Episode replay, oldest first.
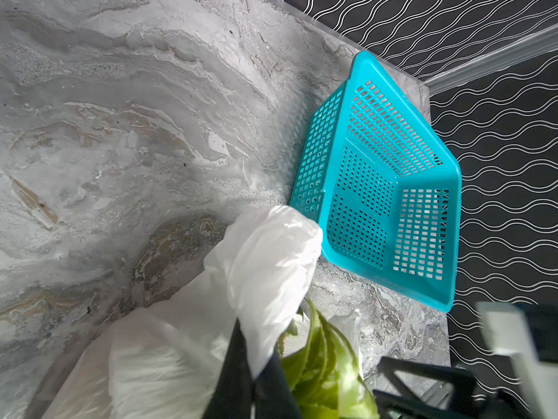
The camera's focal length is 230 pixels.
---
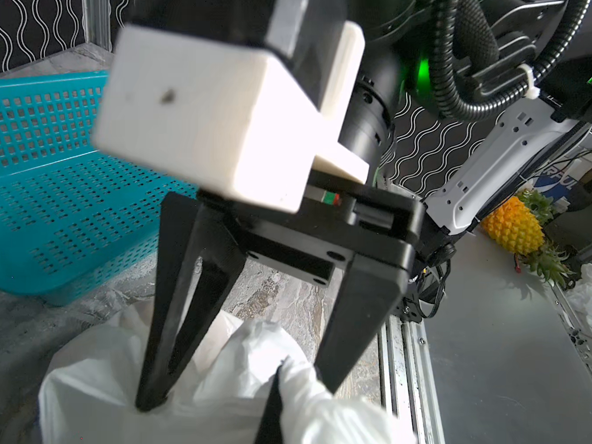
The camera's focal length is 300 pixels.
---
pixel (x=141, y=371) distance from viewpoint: 139 mm
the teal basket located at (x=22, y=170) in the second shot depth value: 399 mm
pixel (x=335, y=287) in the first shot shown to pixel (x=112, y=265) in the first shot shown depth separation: 201 mm
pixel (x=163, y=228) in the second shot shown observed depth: 127 mm
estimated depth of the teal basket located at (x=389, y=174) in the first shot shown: 531 mm
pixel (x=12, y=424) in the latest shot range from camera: 256 mm
